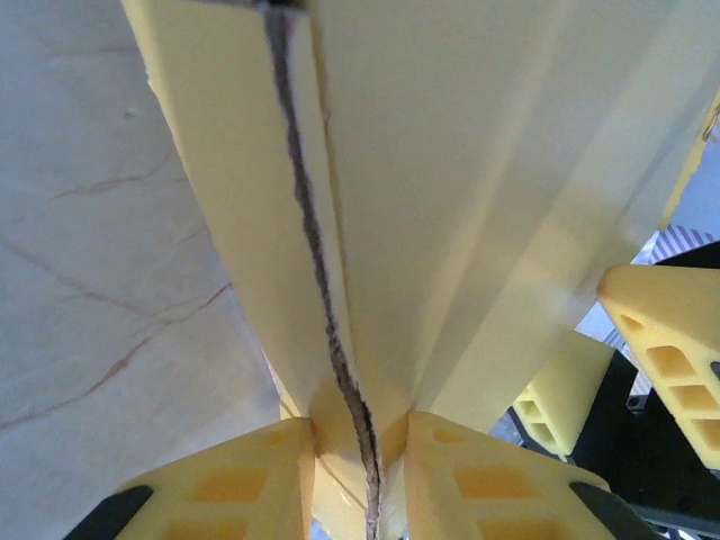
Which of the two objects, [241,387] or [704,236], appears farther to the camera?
[704,236]

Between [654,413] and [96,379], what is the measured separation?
212mm

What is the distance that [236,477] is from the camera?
0.07 m

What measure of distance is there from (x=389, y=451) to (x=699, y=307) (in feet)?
0.32

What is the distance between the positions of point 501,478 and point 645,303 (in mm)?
90

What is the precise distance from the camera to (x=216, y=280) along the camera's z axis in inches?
3.18

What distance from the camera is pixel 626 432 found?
19.2 cm

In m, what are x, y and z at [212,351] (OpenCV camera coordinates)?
(-0.028, 0.016, 0.087)

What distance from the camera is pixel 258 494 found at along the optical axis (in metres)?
0.06

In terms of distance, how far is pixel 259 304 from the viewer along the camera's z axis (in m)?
0.08

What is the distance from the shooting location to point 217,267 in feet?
0.26

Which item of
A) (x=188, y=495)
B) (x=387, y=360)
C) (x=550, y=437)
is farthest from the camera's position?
(x=550, y=437)

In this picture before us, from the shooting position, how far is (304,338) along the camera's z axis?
0.252ft

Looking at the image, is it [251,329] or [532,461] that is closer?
[532,461]

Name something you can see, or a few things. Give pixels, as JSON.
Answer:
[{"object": "paper box", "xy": [450, 168]}]

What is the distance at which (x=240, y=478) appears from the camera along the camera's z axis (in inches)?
2.70

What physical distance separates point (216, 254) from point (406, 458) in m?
0.05

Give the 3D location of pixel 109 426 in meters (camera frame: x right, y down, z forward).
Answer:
(-0.043, 0.027, 0.077)
